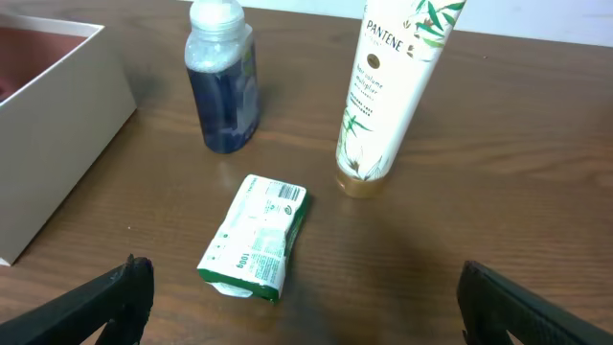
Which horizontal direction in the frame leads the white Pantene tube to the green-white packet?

Left.

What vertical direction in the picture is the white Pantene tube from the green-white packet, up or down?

Up.

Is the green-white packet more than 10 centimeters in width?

No.

